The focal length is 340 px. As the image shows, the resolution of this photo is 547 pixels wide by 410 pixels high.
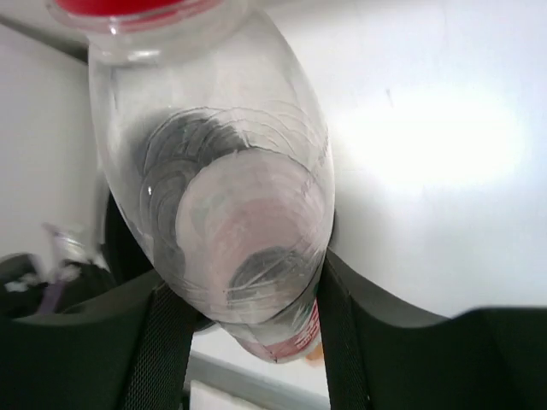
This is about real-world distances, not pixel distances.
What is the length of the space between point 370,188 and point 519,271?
0.701 feet

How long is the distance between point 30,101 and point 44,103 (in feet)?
0.098

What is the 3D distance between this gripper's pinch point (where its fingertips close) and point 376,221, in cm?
38.4

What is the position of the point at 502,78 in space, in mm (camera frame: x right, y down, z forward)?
(290, -168, 421)

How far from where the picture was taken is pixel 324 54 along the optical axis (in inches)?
21.42

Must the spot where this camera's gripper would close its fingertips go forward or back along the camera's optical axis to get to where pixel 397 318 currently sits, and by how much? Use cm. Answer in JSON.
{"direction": "back", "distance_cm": 8.1}

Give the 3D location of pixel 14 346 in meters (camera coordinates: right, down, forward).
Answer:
(-0.037, 0.019, 0.047)

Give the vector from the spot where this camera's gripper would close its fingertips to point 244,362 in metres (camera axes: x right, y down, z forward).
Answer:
(-0.049, 0.267, 0.469)

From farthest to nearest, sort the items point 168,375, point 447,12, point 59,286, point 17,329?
point 59,286
point 447,12
point 168,375
point 17,329

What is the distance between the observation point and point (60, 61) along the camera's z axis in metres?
0.839

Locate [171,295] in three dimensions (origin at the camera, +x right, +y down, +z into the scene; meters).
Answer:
(-0.033, 0.028, 0.109)

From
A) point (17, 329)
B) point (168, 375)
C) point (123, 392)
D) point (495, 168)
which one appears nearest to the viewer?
point (17, 329)

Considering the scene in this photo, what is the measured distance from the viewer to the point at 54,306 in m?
0.475

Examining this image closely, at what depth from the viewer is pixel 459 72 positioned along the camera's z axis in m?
0.445

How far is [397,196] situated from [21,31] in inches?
35.32

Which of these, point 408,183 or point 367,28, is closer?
point 408,183

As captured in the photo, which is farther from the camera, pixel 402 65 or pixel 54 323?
pixel 402 65

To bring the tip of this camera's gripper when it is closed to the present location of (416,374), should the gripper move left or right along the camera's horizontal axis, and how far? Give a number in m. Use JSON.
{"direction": "right", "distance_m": 0.029}

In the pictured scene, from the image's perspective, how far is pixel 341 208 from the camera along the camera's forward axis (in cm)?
52.6

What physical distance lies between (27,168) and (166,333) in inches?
35.27

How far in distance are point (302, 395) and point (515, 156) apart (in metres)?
0.478

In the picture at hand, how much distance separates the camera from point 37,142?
0.803 metres

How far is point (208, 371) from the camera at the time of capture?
2.177 feet

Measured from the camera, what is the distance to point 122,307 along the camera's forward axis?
0.079m

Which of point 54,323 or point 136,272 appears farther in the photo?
point 136,272

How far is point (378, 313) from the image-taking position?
0.238ft

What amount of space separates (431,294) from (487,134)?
8.82 inches
